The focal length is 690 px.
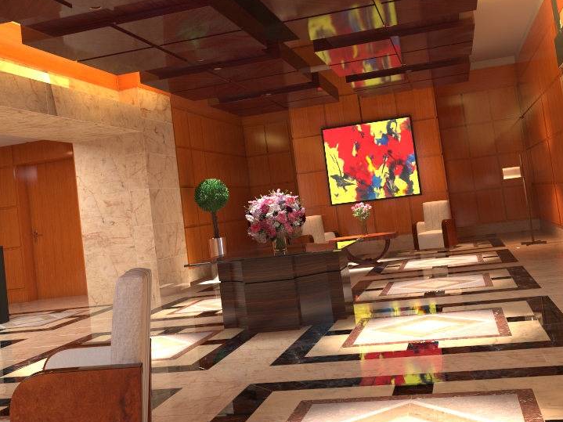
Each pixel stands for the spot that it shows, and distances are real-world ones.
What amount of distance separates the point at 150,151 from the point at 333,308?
5621mm

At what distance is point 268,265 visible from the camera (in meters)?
6.90

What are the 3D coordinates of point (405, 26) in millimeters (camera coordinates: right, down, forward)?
(1635, -2437, 9011)

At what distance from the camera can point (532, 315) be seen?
6155 millimetres

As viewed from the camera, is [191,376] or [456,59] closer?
[191,376]

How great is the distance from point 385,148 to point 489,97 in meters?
3.47

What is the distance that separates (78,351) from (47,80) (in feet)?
22.0

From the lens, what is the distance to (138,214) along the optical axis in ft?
37.7

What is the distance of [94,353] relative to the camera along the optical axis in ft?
12.0

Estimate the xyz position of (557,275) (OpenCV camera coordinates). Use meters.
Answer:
(3.31, 0.76, 8.42)

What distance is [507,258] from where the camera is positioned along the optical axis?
10.9 m

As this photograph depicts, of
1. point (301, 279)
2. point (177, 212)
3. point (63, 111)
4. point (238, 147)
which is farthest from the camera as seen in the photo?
point (238, 147)

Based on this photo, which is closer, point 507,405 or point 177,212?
point 507,405

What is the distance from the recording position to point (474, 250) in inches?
514

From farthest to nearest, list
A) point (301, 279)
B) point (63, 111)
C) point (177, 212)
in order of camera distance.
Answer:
point (177, 212) → point (63, 111) → point (301, 279)

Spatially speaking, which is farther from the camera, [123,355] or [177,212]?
[177,212]

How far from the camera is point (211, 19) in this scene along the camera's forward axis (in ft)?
23.9

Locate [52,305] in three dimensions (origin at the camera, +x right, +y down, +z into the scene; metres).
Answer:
(-4.02, 1.65, 12.31)

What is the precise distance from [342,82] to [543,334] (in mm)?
10699

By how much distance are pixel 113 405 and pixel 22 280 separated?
11.3m

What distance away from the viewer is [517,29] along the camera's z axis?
13.7 metres

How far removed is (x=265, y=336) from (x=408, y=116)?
927cm

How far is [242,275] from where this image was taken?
719cm
